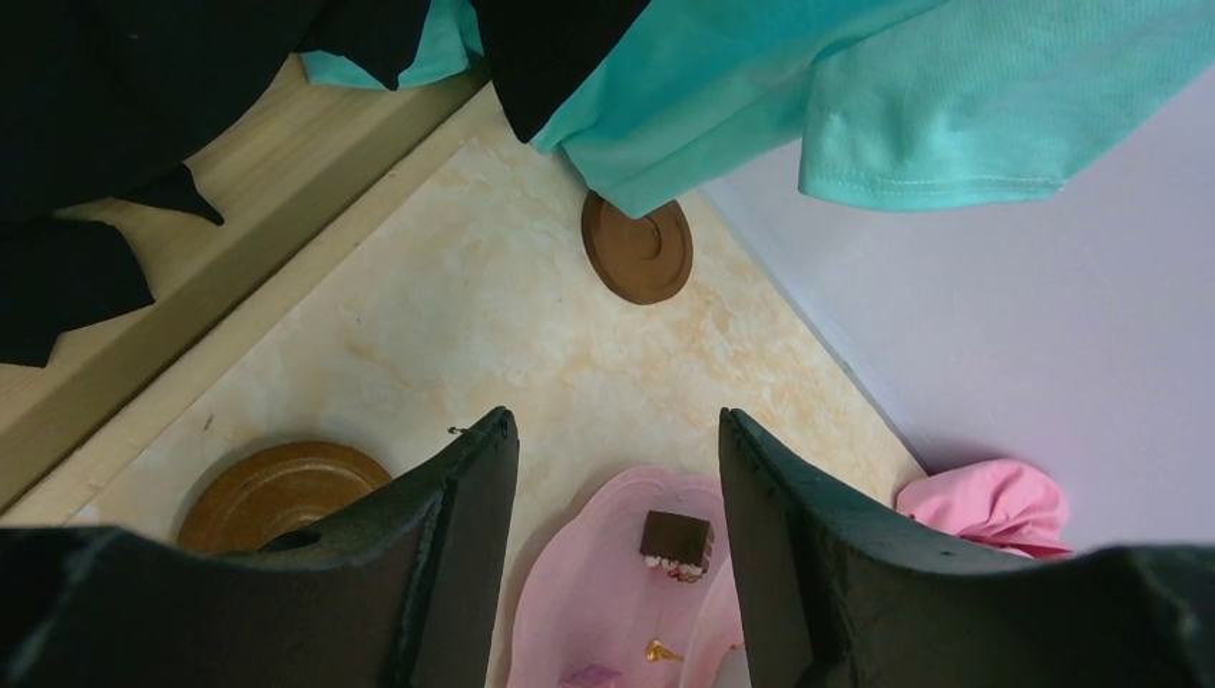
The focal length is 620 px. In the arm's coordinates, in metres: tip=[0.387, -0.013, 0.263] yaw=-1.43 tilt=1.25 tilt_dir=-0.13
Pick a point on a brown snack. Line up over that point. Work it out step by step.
Brown snack: pixel (676, 542)
Spot straight below the gripper: (341, 480)
Error right in the picture ≈ 0.228 m
Error up in the picture ≈ -0.034 m
Picture right, in the arm's axes = (cos(yaw), sin(yaw)) = (cos(-1.43), sin(-1.43)) = (0.140, -0.990)
Picture up, in the arm's axes = (-sin(yaw), cos(yaw)) = (0.990, 0.140)
Move = error right × picture right + error up × picture up = 0.228 × (0.140, -0.990) + (-0.034) × (0.990, 0.140) = (-0.002, -0.230) m
New position = tip + move = (0.387, -0.013) + (-0.002, -0.230) = (0.385, -0.243) m
Distance to move = √((-0.002)² + (-0.230)²) = 0.230 m
Lined up before the move (within 0.02 m)? 0.230 ≥ 0.02, so no
